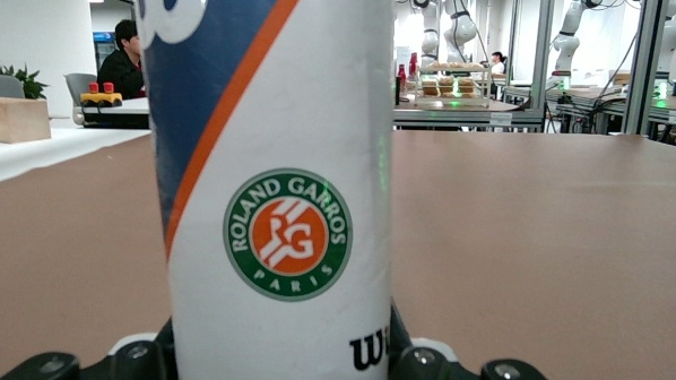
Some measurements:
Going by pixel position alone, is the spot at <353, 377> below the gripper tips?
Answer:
Yes.
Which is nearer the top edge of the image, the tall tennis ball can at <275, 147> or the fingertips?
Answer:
The tall tennis ball can at <275, 147>.
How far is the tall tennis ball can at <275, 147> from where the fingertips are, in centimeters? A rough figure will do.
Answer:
9 centimeters.
